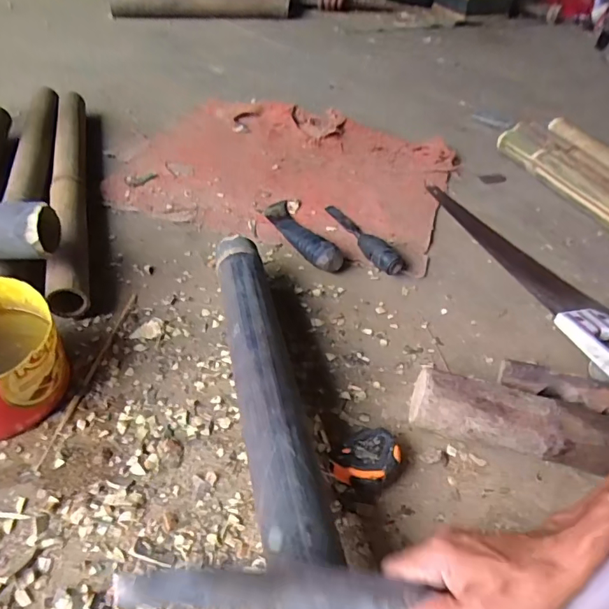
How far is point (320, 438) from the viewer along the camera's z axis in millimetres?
542

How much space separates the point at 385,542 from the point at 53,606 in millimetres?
296

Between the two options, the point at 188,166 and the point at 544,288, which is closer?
the point at 544,288

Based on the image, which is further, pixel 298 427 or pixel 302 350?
pixel 302 350

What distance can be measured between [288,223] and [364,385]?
0.320 metres

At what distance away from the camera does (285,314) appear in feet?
2.166

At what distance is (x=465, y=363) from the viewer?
2.072ft

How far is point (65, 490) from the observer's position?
18.92 inches

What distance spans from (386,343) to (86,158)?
0.629 m

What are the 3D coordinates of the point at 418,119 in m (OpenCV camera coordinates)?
(0.288, -0.467, 1.226)

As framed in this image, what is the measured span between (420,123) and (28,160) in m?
0.892

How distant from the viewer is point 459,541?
32.2 centimetres

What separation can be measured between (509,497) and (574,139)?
768mm

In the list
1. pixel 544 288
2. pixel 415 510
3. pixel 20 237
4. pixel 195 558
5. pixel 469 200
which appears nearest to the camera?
pixel 195 558

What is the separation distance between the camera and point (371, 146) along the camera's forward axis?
1007 mm

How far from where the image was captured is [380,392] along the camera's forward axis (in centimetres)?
59.2

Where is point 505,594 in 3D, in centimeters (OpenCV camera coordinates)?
(12.2, 17.5, 29.4)

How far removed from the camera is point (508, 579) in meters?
0.297

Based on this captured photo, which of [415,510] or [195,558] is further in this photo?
[415,510]

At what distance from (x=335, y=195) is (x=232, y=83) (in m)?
0.664

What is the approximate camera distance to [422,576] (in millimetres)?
321

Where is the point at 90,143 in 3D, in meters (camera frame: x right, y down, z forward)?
(-0.410, -0.308, 0.932)

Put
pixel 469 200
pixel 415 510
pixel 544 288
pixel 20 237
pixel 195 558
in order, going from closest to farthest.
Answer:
pixel 195 558 < pixel 415 510 < pixel 20 237 < pixel 544 288 < pixel 469 200
